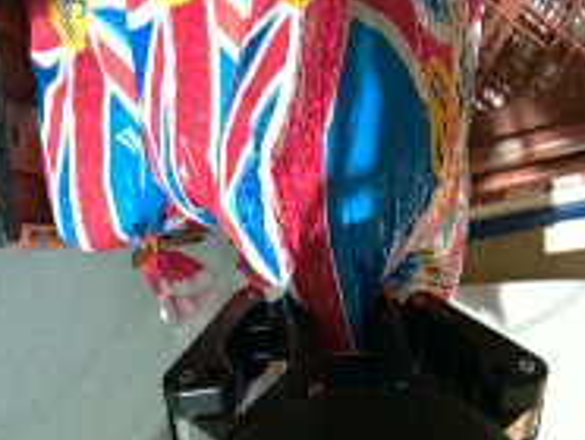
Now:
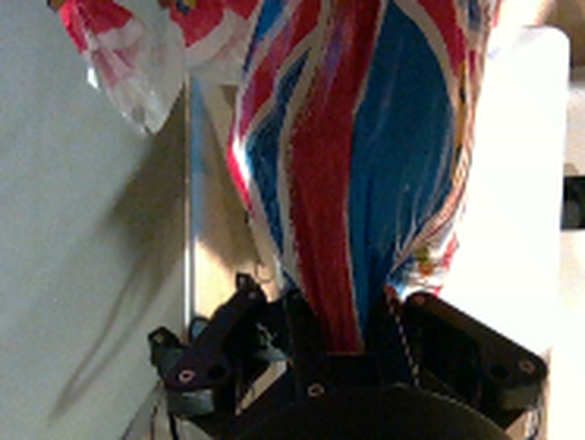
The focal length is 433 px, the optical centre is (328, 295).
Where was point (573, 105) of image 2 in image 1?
out of view
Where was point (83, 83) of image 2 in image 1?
[157, 310]
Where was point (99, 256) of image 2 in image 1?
out of view
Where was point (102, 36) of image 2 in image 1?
[176, 284]
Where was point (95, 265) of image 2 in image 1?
out of view
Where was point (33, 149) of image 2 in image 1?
[105, 373]
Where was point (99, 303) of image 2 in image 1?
out of view
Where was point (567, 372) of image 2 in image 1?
out of view
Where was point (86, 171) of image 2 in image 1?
[151, 389]
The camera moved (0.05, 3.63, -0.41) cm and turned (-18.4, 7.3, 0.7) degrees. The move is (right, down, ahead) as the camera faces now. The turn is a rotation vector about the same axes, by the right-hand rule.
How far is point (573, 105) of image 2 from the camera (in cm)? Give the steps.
Match in image 1: out of view, so can't triangulate
Depth by eye ≈ 51.2 cm
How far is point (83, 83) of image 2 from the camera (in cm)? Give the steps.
Match in image 1: (157, 310)
Lens distortion: too large to triangulate
Depth by eye ≈ 51.2 cm
